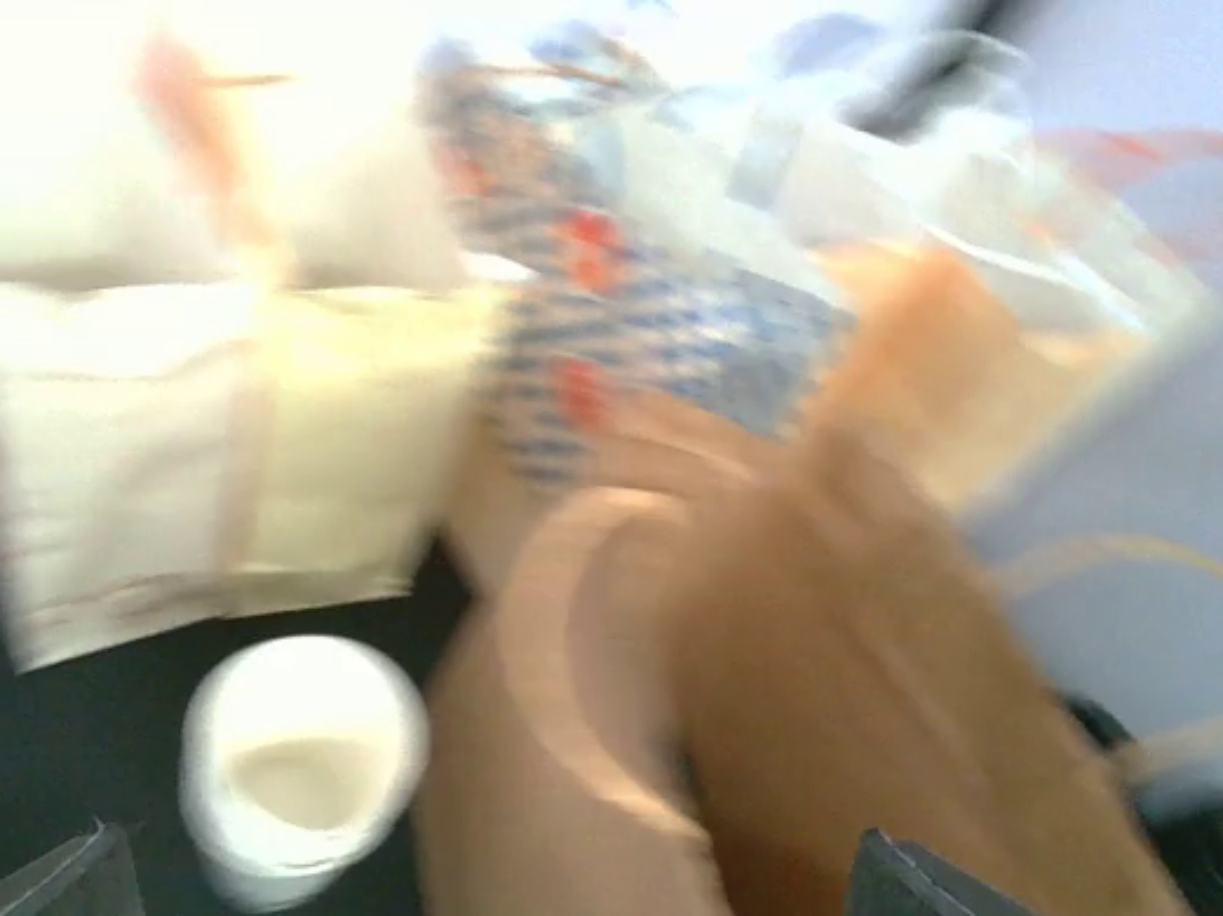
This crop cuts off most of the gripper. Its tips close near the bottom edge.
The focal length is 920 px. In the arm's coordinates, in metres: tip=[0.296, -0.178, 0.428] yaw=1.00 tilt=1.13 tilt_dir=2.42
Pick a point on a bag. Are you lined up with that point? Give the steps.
Bag: pixel (850, 691)
Spot straight below the gripper: below the image
Offset right in the image: about 0.217 m
Offset up in the image: about 0.168 m
Image right, in the arm's axes = (cos(yaw), sin(yaw)) = (cos(1.00), sin(1.00)) = (0.540, 0.841)
Image up, in the arm's axes = (-sin(yaw), cos(yaw)) = (-0.841, 0.540)
Move = offset right * image right + offset up * image up = 0.217 * (0.540, 0.841) + 0.168 * (-0.841, 0.540) = (-0.024, 0.273) m
New position = tip + move = (0.296, -0.178) + (-0.024, 0.273) = (0.272, 0.095) m
Length of the move = sqrt((-0.024)^2 + 0.273^2) = 0.274 m
Lined up (within 0.02 m)? 0.274 >= 0.02, so no
